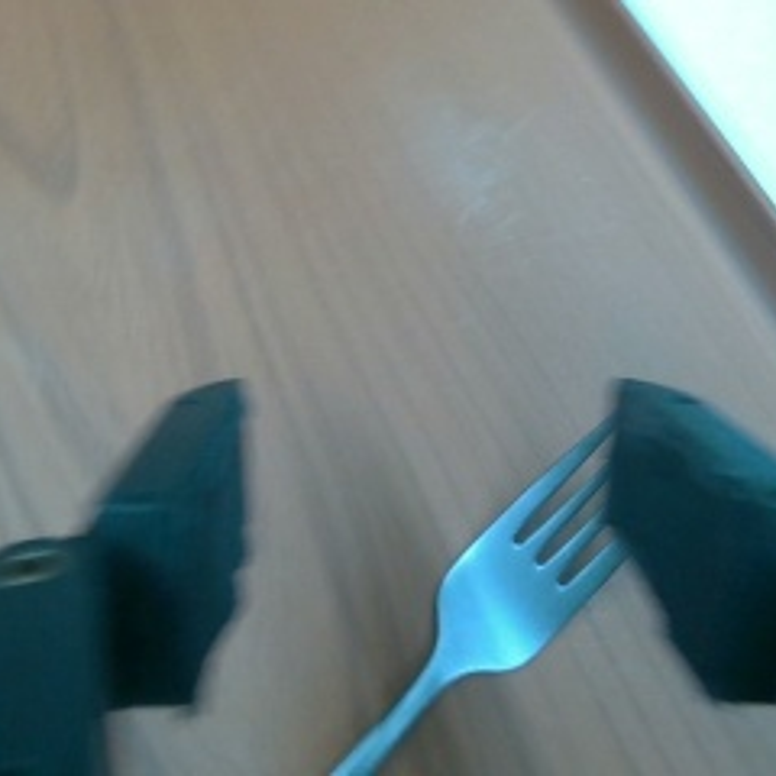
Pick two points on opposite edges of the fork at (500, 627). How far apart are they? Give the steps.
Real size ≈ 2.4 cm
Endpoints: (445, 576), (533, 657)
Size in the image = √((533 − 445)² + (657 − 576)²) = 120 px
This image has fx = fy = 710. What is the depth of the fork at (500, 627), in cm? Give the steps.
Distance from the camera = focal length × real size / size in the image = 710 × 2.4 / 120 = 14.2 cm
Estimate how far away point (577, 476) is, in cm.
15.4
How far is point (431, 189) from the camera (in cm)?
17.7
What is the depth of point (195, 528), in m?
0.071
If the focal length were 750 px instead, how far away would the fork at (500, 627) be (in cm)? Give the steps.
Distance from the camera = focal length × real size / size in the image = 750 × 2.4 / 120 = 15.0 cm
